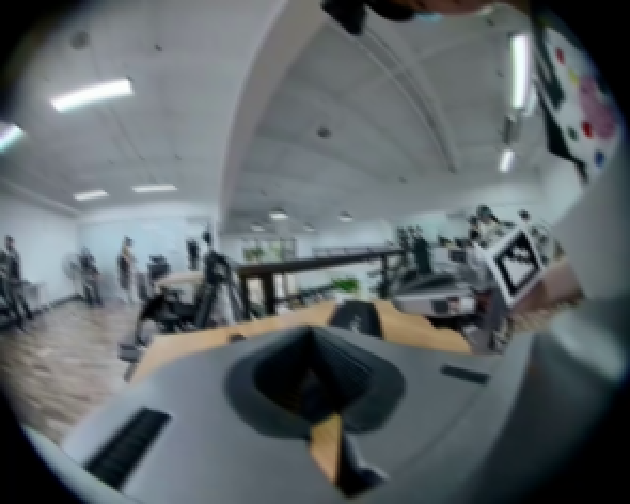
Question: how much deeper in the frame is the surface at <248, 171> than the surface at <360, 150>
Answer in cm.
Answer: 55 cm

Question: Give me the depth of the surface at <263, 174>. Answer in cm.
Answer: 443 cm

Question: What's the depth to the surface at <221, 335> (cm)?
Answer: 54 cm

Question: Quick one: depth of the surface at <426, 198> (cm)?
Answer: 505 cm

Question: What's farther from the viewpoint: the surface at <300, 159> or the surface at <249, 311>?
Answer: the surface at <300, 159>

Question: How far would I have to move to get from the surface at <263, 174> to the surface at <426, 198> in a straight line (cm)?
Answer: 634 cm

